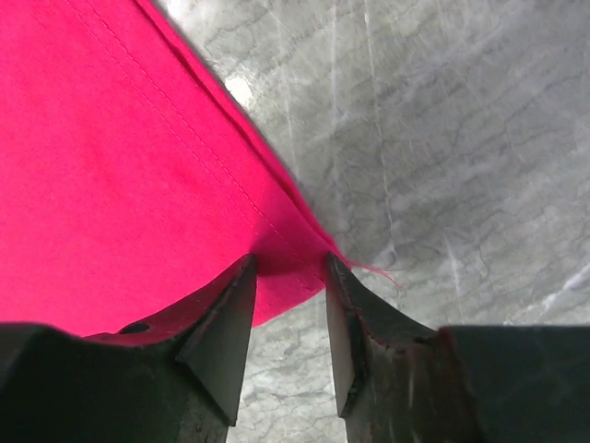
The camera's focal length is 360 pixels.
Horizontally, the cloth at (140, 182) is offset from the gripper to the left.
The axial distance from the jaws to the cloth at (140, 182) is two centimetres.
